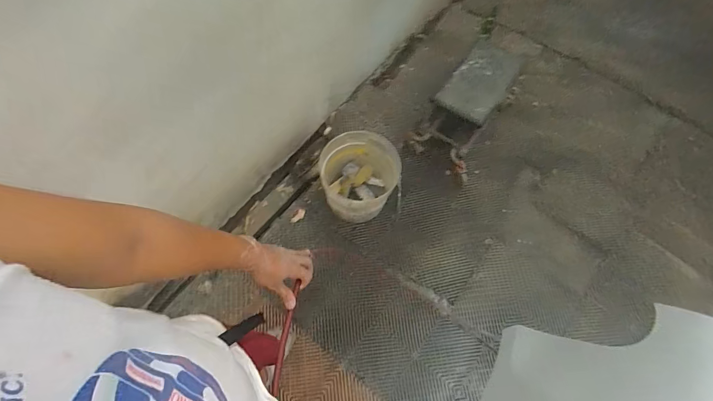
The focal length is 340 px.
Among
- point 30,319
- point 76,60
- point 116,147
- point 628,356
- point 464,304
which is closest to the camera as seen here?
point 30,319

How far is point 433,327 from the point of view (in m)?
1.37

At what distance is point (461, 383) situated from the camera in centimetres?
129.1

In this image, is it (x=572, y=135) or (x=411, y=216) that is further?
(x=572, y=135)

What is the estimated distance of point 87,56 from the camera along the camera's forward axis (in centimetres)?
72.6

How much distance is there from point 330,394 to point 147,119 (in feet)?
3.62

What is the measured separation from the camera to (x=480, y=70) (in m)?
1.46

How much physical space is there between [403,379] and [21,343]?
4.297 feet

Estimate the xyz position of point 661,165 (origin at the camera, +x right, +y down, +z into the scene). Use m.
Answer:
(1.532, -0.174, 1.721)

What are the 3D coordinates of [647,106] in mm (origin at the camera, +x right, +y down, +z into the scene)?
(1578, -511, 1857)

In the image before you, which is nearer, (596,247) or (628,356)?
(628,356)

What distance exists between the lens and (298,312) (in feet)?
4.50

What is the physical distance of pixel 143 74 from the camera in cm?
83.1

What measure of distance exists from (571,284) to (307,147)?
1.34m

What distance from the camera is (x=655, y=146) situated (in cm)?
176.6

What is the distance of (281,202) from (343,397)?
2.931 feet

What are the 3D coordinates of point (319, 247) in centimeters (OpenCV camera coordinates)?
(-16.4, 20.4, 149.8)

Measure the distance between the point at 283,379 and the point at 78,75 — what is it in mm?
1122

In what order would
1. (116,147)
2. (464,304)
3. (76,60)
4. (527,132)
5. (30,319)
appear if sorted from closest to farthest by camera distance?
(30,319)
(76,60)
(116,147)
(464,304)
(527,132)

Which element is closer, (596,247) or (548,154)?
(596,247)

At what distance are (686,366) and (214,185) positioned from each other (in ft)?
4.35

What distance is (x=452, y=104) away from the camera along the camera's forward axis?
4.765 ft

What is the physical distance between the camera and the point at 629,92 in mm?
1884
